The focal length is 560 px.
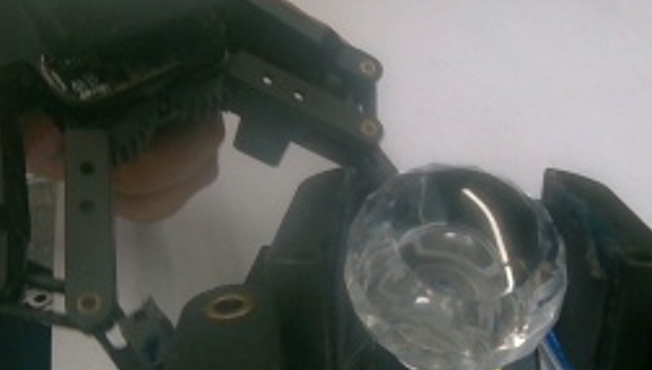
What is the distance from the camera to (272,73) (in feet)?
0.553

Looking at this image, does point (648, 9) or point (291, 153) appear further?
point (648, 9)

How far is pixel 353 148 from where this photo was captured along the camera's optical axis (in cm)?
17.2

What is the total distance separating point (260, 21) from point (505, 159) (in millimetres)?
193

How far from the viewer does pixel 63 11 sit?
133 mm

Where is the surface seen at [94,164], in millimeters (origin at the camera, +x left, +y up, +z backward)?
(56, 5, -147)

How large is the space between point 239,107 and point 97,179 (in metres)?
0.049

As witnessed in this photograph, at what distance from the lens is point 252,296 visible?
0.076m

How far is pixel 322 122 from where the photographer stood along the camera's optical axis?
0.554ft

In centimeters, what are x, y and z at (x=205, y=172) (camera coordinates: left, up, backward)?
(4.4, 0.5, -21.7)

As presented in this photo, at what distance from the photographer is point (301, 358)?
0.080 m

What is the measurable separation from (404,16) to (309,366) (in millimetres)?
389

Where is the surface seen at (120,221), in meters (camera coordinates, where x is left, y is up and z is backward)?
(0.100, -0.018, -0.291)

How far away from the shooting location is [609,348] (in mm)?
75

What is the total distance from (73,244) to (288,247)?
0.255 feet

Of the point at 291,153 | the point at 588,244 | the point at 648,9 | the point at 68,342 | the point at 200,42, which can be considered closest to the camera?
the point at 588,244

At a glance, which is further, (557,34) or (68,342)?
(557,34)

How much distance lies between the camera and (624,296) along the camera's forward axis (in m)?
0.072

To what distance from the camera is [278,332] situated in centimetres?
6.9

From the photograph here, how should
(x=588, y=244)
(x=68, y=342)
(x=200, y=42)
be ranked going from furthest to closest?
1. (x=68, y=342)
2. (x=200, y=42)
3. (x=588, y=244)

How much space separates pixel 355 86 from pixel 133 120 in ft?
0.216

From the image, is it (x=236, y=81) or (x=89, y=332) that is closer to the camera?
(x=89, y=332)
